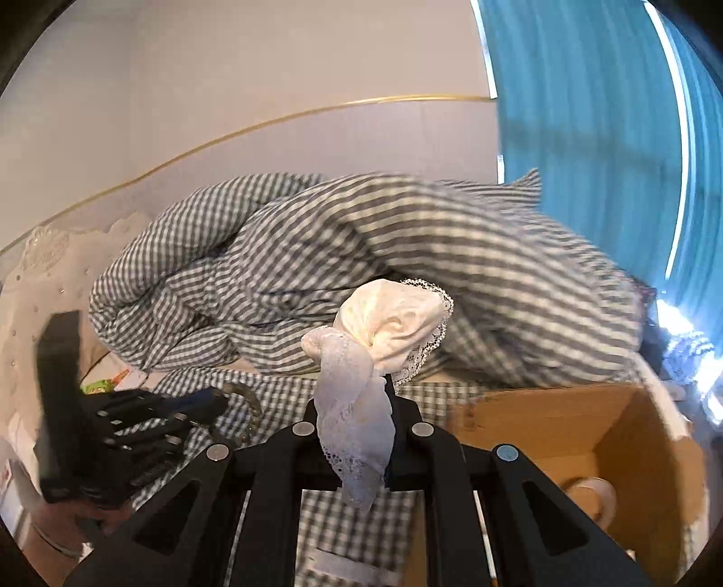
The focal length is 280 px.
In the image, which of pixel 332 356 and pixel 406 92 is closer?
pixel 332 356

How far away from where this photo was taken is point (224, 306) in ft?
1.785

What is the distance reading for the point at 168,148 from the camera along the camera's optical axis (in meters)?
1.145

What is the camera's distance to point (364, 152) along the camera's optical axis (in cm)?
110.5

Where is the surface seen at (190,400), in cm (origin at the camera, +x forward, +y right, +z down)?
(18.6, -13.9, 7.9)

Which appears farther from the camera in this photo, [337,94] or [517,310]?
[337,94]

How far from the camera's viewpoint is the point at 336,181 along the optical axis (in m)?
0.368

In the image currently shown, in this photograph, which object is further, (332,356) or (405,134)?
(405,134)

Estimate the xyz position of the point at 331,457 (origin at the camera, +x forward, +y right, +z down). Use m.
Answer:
(0.070, -0.009, 0.044)

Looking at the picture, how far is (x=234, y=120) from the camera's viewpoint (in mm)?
1062

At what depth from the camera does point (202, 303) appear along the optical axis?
563mm

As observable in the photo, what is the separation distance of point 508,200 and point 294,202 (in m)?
0.620

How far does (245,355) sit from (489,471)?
539mm

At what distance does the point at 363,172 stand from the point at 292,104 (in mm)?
479

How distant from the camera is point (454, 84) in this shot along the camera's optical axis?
2.853 feet

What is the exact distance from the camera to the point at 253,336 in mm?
542

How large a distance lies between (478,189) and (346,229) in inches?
20.56

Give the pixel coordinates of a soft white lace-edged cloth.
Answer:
[393,325]
